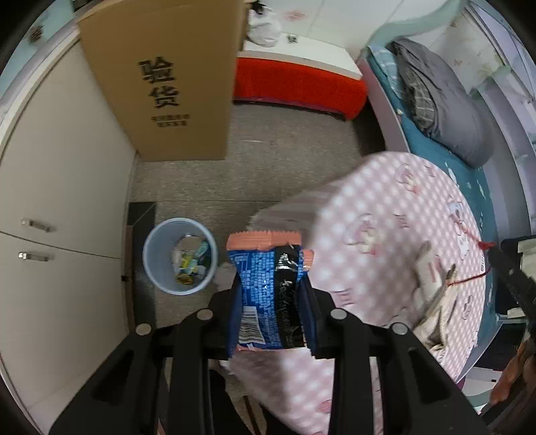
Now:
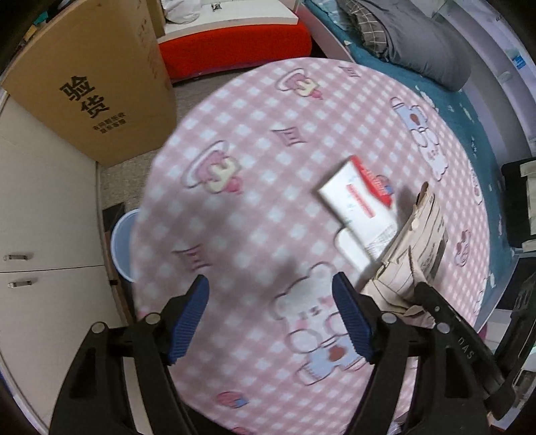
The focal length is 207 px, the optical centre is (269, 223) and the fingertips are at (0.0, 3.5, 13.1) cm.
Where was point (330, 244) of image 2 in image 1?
[410, 296]
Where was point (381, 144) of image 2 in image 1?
[439, 233]
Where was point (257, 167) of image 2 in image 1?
[386, 240]
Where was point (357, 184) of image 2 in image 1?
[432, 262]
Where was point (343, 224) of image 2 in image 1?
[418, 285]
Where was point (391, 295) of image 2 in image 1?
[426, 336]
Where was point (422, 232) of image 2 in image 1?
[447, 296]
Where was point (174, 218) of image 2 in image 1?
[336, 266]
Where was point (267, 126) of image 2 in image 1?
[392, 210]
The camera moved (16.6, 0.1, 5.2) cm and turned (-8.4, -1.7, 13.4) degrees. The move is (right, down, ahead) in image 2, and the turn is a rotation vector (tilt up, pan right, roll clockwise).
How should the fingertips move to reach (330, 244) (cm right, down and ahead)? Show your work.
In image 1: (410, 296)
Lens distortion: too large to triangulate
Depth ≈ 17.9 cm
Right of the camera ≈ 5.4 cm
Down from the camera ≈ 1.9 cm
Offset = (right, down, depth) − fingertips = (5.4, 1.9, 17.9) − (0.0, 3.5, 13.1) = (5.4, -1.6, 4.8) cm
If I closed now, would that point be between the fingertips? no
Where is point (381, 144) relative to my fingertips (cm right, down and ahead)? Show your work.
In image 1: (439, 233)
Lens distortion: too large to triangulate
Depth ≈ 20.1 cm
Right of the camera ≈ 12.9 cm
Down from the camera ≈ -9.2 cm
Offset = (right, down, depth) − fingertips = (12.9, -9.2, 20.1) − (0.0, 3.5, 13.1) = (12.9, -12.7, 7.0) cm
If I closed now, would that point be between the fingertips? no
